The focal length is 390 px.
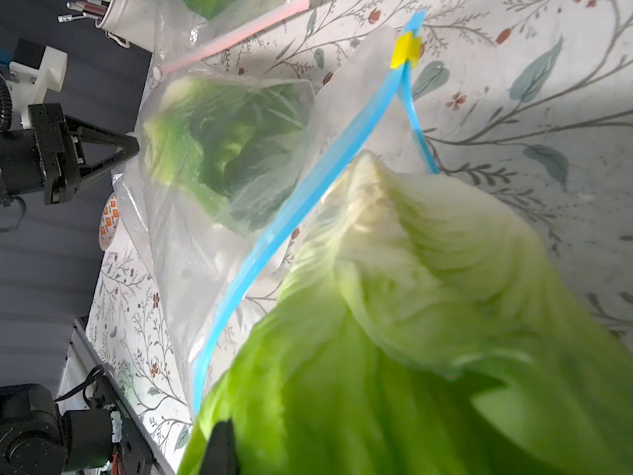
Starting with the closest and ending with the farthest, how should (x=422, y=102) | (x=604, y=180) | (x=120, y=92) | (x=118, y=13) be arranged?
1. (x=604, y=180)
2. (x=422, y=102)
3. (x=118, y=13)
4. (x=120, y=92)

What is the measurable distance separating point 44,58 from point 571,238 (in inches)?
16.91

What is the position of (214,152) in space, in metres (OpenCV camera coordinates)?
(-0.075, -0.058, 0.274)

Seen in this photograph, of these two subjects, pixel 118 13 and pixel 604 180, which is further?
pixel 118 13

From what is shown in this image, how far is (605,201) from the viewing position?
0.640ft

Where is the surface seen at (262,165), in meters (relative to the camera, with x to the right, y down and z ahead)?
(-0.041, -0.049, 0.281)

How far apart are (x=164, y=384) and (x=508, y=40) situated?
1.367ft

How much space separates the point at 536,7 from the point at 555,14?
0.46 inches

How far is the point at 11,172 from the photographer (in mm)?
293

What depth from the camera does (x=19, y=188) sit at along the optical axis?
0.302m

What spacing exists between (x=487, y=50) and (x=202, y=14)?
1.035 feet

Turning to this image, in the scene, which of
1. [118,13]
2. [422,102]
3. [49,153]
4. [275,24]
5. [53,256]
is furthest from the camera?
[53,256]

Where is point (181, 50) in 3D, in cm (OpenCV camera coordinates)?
(-15.6, -20.0, 42.0)

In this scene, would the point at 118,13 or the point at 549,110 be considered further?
the point at 118,13

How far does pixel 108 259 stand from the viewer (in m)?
0.612

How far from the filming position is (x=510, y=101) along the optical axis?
0.747ft

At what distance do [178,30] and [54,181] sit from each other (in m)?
0.217

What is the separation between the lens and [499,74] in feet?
0.767

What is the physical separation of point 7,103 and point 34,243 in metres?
0.379

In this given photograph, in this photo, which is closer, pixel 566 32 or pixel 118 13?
pixel 566 32

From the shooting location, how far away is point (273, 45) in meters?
0.388

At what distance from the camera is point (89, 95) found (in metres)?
0.639

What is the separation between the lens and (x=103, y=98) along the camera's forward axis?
2.151 feet
